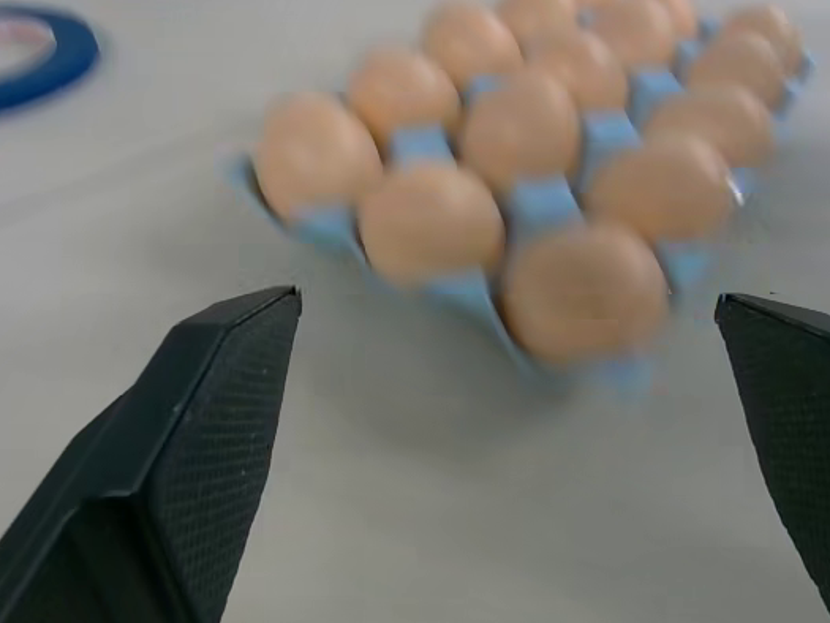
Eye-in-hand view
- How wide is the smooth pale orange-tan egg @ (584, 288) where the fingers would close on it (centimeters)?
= 4.4
